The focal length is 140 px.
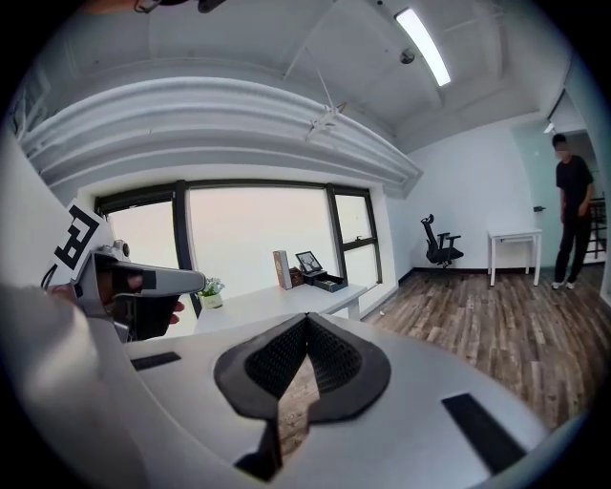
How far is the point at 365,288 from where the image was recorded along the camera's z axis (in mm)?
777

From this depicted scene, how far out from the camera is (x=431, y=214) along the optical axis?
1.917m

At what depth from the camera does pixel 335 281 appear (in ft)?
3.136

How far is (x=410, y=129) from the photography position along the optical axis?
2.154 m

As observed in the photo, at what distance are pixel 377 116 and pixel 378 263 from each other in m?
2.866

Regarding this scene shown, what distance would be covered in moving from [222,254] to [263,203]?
65.2 centimetres

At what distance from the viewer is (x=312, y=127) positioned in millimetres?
1020

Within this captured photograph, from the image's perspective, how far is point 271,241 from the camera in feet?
4.864

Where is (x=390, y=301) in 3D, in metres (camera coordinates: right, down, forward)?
(1.228, 0.857, 1.868)

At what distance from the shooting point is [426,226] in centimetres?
194.9

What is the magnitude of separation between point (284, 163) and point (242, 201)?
0.552 metres

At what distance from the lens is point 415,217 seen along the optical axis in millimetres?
2534

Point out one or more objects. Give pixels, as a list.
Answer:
- person (572,210)

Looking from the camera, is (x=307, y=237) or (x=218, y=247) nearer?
(x=218, y=247)

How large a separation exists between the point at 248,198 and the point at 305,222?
693 millimetres

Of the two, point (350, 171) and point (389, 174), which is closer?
point (350, 171)

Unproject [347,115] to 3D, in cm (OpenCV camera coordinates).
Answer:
(57.9, -188.0, 166.2)

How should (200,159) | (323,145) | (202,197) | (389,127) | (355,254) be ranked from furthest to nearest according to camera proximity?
(389,127) → (355,254) → (323,145) → (202,197) → (200,159)
